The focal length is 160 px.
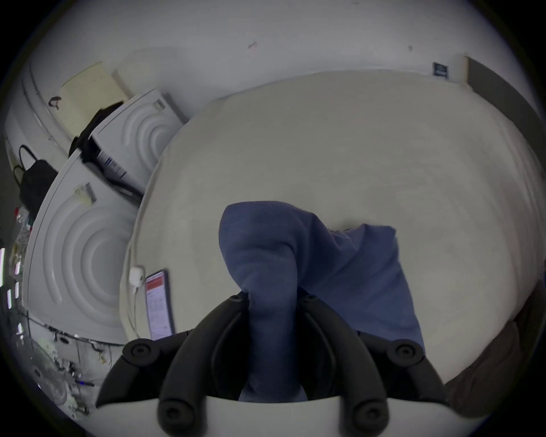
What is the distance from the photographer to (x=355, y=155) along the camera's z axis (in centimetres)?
23.0

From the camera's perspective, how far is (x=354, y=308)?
0.429ft

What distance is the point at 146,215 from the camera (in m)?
0.367

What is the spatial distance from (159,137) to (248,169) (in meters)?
0.720

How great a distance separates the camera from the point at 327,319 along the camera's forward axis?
0.216 ft

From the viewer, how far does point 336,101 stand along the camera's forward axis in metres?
0.337

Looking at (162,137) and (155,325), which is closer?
(155,325)

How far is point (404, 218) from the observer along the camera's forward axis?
16.2 cm

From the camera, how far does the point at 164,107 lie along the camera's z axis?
2.131ft

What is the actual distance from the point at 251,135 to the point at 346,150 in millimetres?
227

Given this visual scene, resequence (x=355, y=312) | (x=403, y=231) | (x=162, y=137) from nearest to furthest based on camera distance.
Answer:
(x=355, y=312), (x=403, y=231), (x=162, y=137)

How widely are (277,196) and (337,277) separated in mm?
145

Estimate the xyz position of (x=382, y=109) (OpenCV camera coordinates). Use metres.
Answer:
(0.266, -0.268, 0.272)

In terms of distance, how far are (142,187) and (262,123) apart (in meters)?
0.589

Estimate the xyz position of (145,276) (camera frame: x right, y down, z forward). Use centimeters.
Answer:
(-28.3, 12.7, 27.0)

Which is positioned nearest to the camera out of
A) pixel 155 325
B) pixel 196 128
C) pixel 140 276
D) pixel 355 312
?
pixel 355 312

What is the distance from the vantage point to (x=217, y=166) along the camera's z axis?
0.338 metres

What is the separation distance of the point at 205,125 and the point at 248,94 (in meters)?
0.256

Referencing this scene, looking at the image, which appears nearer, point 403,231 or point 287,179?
point 403,231

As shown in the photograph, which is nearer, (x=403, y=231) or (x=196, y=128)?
(x=403, y=231)

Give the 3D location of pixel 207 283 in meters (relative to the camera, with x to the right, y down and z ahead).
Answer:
(-0.097, 0.094, 0.214)

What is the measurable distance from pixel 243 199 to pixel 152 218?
0.910 feet

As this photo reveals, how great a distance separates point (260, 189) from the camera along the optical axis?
10.23 inches
